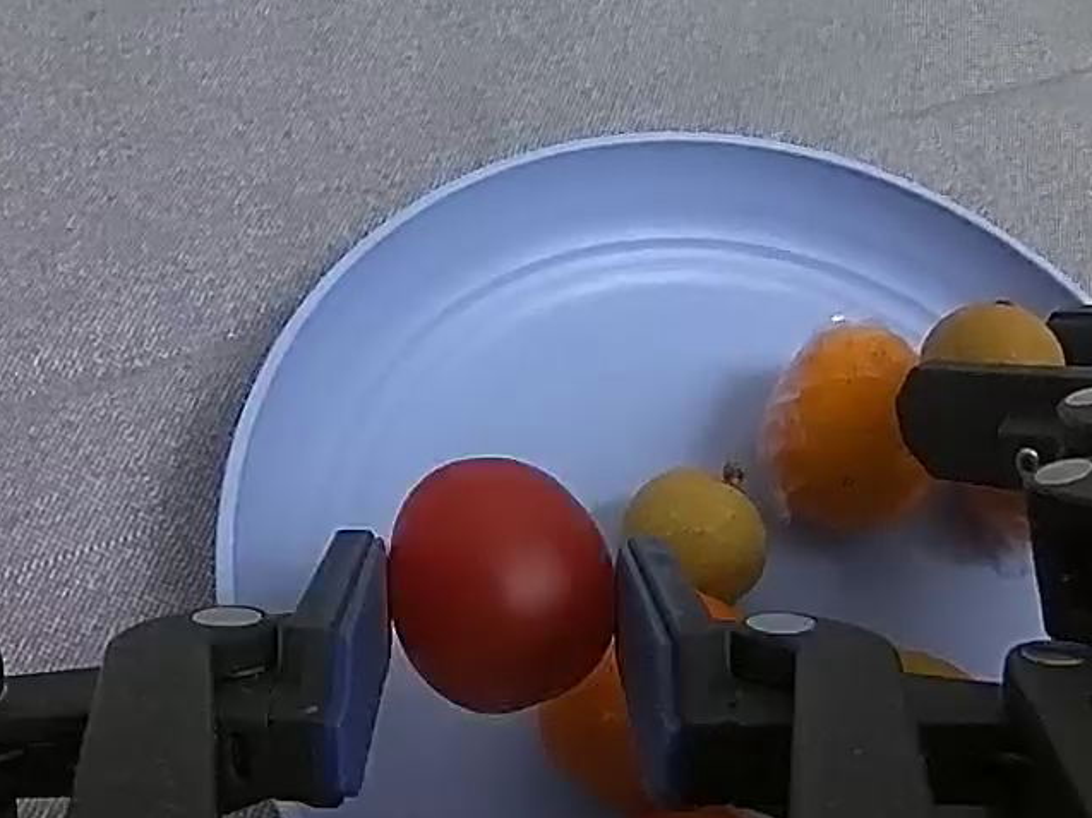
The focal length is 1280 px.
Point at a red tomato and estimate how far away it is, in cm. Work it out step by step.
Pixel: (501, 566)
Opposite edges: (501, 460), (501, 712)
Size in pixels = 712 − 460 = 252 px
Physical size ≈ 3.1 cm
Distance = focal length × physical size / size in pixels = 1280 × 3.1 / 252 = 15.7 cm
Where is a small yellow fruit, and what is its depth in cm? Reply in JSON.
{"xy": [995, 326], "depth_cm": 20.2}
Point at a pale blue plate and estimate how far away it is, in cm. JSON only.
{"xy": [595, 311], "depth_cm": 26.5}
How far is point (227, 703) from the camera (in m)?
0.103
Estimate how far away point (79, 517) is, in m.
0.224
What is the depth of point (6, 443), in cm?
23.1
